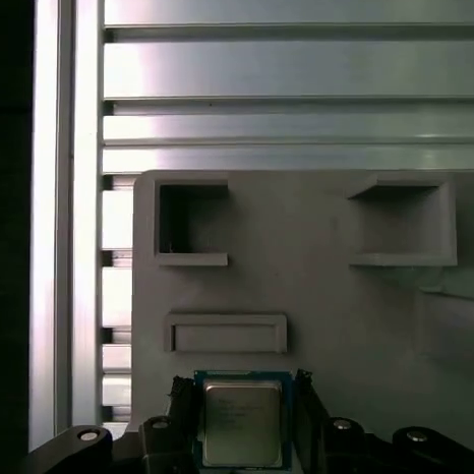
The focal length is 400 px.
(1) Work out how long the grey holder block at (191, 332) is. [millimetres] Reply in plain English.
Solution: The real-world length of the grey holder block at (191, 332) comes to approximately 57 millimetres.
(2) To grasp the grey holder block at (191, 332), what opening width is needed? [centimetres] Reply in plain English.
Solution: From the image, the width of the grey holder block at (191, 332) is estimated at 2 centimetres.
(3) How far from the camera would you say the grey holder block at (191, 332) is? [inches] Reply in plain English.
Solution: Relative to the camera, the grey holder block at (191, 332) sits at a depth of 8 inches.
